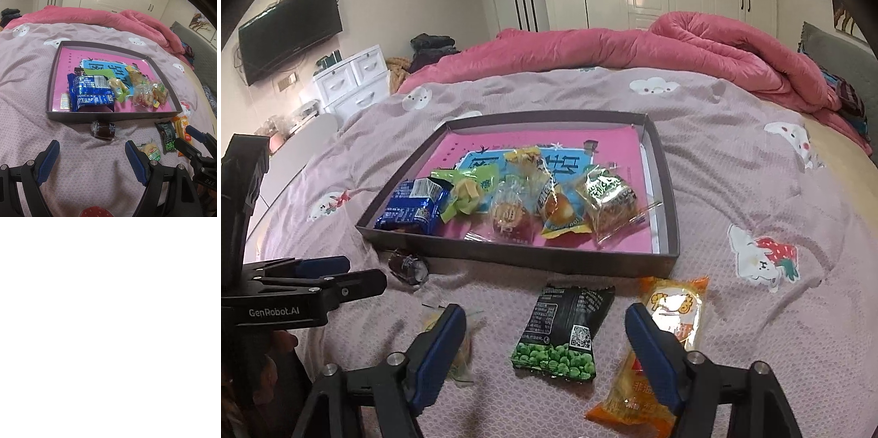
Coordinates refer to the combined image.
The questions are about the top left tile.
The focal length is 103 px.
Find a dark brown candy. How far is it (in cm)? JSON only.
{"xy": [102, 130], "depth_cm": 14.0}
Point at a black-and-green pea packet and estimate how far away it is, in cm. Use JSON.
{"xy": [166, 136], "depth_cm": 16.1}
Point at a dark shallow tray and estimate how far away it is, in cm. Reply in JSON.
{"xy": [112, 116], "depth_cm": 14.8}
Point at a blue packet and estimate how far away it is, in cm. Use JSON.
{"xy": [90, 93], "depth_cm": 14.0}
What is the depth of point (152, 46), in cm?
38.2
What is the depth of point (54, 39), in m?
0.262
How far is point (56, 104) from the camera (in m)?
0.160
